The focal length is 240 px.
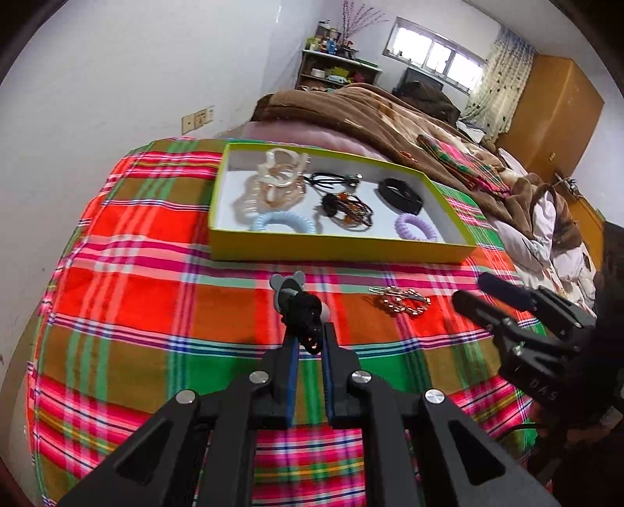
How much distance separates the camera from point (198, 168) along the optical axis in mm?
244

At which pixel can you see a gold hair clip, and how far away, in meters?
(402,302), 0.191 meters

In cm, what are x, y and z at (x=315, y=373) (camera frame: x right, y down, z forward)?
(0.5, 6.7, 14.2)

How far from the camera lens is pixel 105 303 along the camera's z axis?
4.91 inches

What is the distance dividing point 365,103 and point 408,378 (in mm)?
800

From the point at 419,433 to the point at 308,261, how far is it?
154 mm

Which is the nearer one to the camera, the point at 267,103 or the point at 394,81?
the point at 267,103

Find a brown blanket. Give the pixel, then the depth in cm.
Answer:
(351, 109), 49.2 cm

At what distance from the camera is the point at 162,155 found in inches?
9.86

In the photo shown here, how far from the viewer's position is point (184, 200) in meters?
0.21

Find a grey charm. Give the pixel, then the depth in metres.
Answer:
(284, 288), 0.122 metres

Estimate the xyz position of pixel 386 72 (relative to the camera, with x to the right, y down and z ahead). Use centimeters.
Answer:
(80.5, -200.8, 174.7)

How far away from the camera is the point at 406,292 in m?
0.20

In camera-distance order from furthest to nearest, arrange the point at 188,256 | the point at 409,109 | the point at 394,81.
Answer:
1. the point at 394,81
2. the point at 409,109
3. the point at 188,256

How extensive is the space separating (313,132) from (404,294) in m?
0.39

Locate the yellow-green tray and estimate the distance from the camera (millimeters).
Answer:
(339,249), 189 millimeters

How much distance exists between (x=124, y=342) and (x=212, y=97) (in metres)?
1.29

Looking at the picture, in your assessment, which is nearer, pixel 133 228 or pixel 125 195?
pixel 133 228

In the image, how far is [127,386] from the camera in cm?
10.2

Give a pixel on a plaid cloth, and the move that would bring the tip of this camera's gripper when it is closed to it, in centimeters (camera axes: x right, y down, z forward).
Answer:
[156, 312], offset (-10.1, -0.5, 0.5)

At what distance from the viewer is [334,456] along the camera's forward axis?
0.11 m

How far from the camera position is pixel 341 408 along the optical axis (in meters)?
0.07
